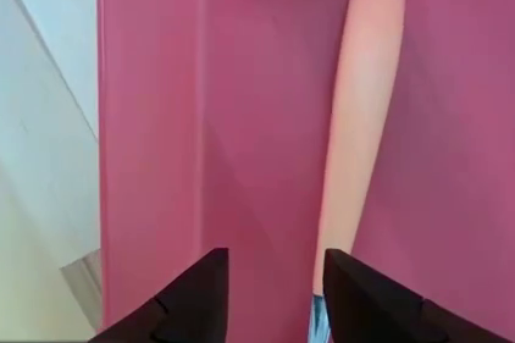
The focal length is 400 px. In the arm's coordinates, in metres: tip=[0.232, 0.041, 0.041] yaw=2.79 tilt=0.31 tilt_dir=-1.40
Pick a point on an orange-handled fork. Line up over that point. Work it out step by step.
Orange-handled fork: at (350, 160)
Where the gripper would land: (285, 235)
Gap right in the image ≈ 0.022 m
Gap up in the image ≈ 0.029 m
Image right, in the arm's axes = (cos(yaw), sin(yaw)) = (cos(2.79), sin(2.79)) = (-0.939, 0.344)
Image up, in the arm's axes = (-sin(yaw), cos(yaw)) = (-0.344, -0.939)
Move = gap right · image right + gap up · image up = 0.022 · (-0.939, 0.344) + 0.029 · (-0.344, -0.939) = (-0.031, -0.020) m
New position = tip + move = (0.232, 0.041) + (-0.031, -0.020) = (0.201, 0.021) m
Distance to move = √((-0.031)² + (-0.020)²) = 0.037 m
Lined up before moving (within 0.02 m)? 0.037 ≥ 0.02, so no
